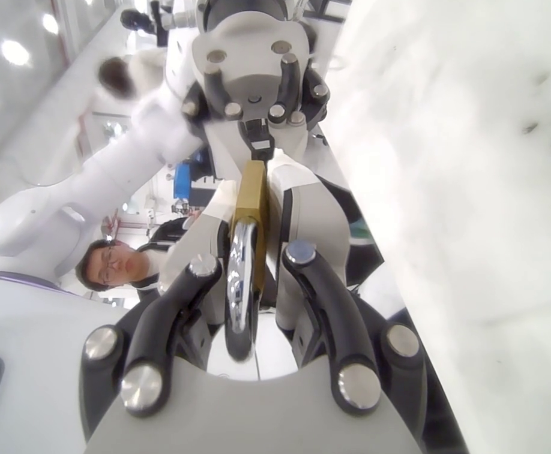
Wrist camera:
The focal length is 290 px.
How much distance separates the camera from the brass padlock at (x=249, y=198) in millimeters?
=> 97 mm.
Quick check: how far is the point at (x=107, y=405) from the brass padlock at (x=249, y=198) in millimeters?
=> 65 mm.
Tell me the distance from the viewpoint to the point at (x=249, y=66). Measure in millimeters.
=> 156 mm.
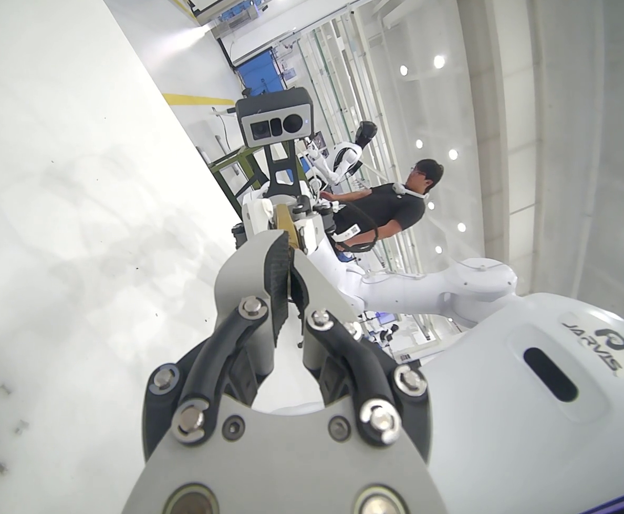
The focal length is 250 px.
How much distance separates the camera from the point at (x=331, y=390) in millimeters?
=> 86 mm.
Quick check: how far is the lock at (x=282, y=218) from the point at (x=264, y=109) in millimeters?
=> 119 mm.
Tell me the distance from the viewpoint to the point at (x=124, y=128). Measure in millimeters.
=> 347 mm.
